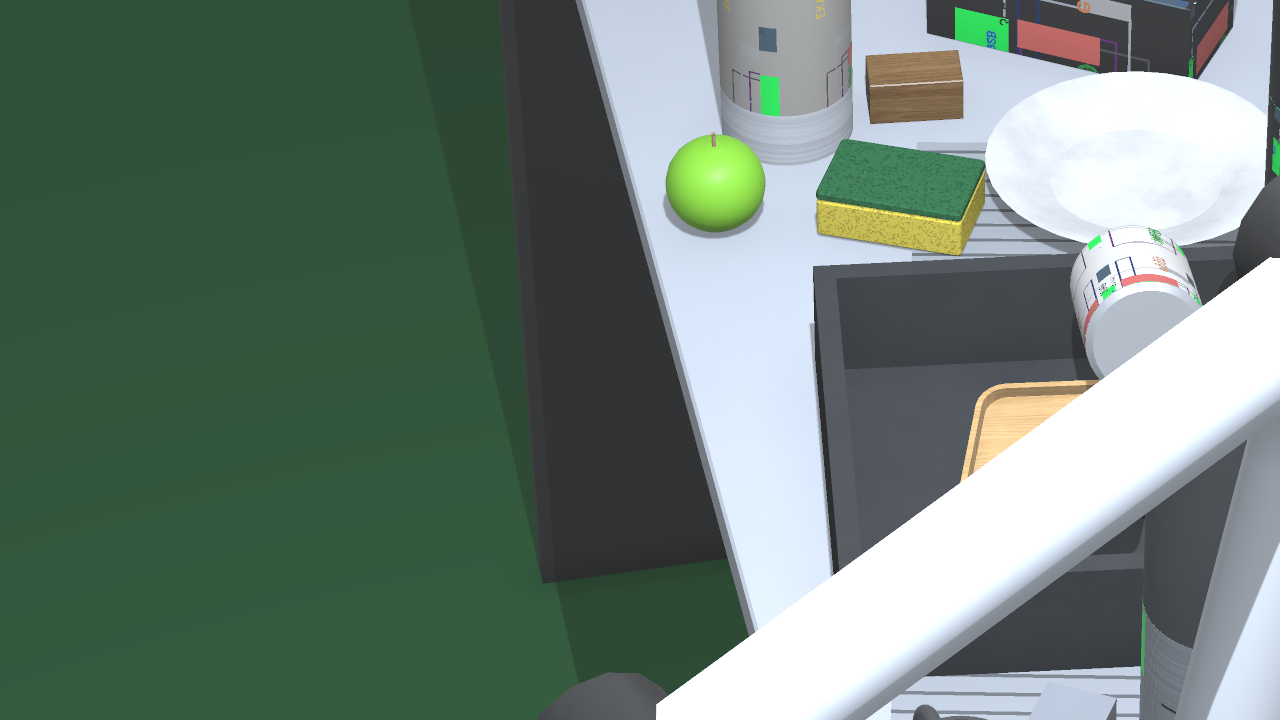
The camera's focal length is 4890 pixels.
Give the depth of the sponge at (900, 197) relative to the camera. The depth is 315 cm.
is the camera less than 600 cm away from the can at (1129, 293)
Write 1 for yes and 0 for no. 1
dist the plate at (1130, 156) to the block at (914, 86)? They're about 15 cm apart.
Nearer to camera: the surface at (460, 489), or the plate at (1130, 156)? The plate at (1130, 156).
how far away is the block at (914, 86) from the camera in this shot Depth: 325 cm.
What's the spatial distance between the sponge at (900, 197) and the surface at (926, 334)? roughly 14 cm
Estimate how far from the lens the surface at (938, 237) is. I'd say 314 cm.
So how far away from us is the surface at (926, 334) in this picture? Close to 304 cm.
